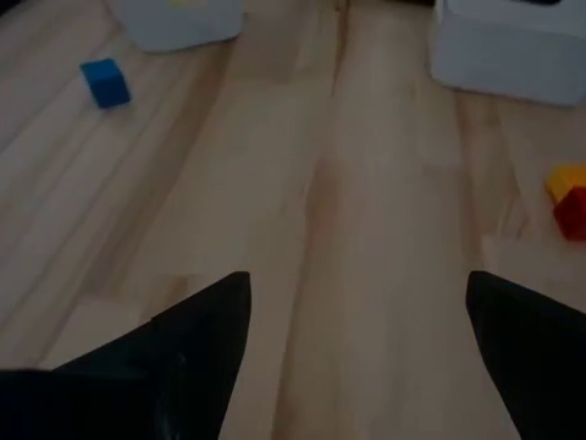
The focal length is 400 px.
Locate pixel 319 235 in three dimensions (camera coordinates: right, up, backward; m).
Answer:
(0.021, -0.012, -0.301)

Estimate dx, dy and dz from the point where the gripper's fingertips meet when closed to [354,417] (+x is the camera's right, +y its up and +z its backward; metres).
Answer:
(0.015, -0.092, -0.112)

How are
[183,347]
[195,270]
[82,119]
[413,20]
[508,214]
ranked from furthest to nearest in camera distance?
[413,20]
[82,119]
[508,214]
[195,270]
[183,347]

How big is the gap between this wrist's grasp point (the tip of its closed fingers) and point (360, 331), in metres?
0.16

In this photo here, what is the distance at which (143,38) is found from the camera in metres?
0.43

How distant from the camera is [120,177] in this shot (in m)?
0.33

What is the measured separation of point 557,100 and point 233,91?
1.180 ft

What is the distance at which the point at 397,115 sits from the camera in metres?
0.40

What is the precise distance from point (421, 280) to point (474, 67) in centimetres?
26.8

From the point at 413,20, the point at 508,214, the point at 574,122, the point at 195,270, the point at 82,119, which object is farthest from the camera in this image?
the point at 413,20

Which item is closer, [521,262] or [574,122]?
[521,262]

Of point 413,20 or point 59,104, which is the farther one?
point 413,20

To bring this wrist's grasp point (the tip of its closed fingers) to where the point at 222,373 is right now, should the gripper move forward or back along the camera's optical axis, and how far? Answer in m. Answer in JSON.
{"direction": "back", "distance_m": 0.021}

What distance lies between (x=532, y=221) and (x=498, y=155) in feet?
0.27

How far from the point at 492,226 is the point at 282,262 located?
0.578 feet

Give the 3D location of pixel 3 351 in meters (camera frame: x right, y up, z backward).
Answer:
(-0.166, -0.075, -0.240)

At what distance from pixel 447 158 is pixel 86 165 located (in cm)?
31.5

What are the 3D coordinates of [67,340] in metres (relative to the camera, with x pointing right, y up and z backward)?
(-0.133, -0.071, -0.244)

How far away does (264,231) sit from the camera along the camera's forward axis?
0.986 feet

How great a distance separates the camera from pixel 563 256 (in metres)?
0.30

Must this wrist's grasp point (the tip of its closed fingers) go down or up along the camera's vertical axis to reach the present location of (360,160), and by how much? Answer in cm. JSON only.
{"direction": "up", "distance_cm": 7.4}

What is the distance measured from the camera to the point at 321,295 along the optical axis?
26.9cm

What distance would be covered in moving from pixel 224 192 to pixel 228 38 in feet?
0.81

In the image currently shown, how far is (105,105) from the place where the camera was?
382 millimetres

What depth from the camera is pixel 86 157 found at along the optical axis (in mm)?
342

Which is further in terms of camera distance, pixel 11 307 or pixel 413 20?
pixel 413 20

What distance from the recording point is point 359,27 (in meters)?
0.52
